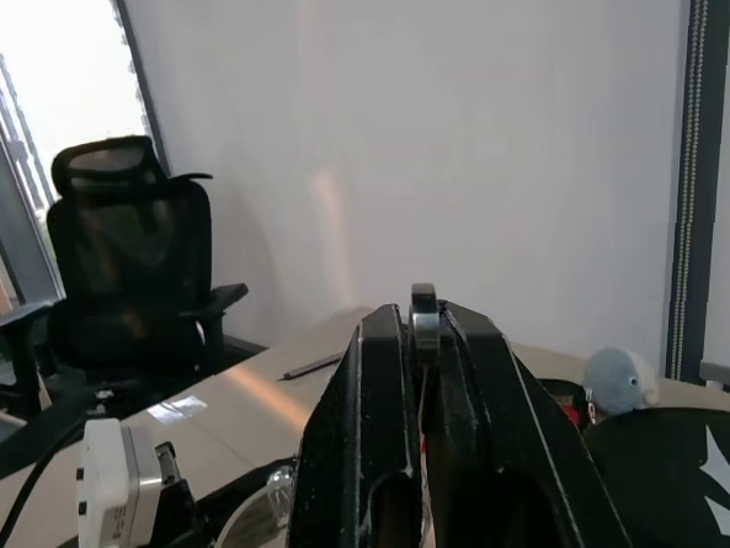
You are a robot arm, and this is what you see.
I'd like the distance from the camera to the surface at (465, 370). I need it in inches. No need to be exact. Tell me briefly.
The z-distance from the camera to the surface at (465, 370) is 3 in.
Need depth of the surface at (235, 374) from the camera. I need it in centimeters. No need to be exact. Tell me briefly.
The z-distance from the camera to the surface at (235, 374) is 75 cm.
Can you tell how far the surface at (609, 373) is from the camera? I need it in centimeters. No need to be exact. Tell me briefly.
From the viewpoint of this photo, the surface at (609, 373) is 49 cm away.
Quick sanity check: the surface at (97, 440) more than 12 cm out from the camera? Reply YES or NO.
YES
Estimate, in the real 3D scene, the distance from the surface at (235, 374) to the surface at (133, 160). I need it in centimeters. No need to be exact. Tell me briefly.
The distance separating the surface at (235, 374) and the surface at (133, 160) is roughly 79 cm.
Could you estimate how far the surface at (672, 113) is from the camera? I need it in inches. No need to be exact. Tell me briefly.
In this image, the depth of the surface at (672, 113) is roughly 27 in.
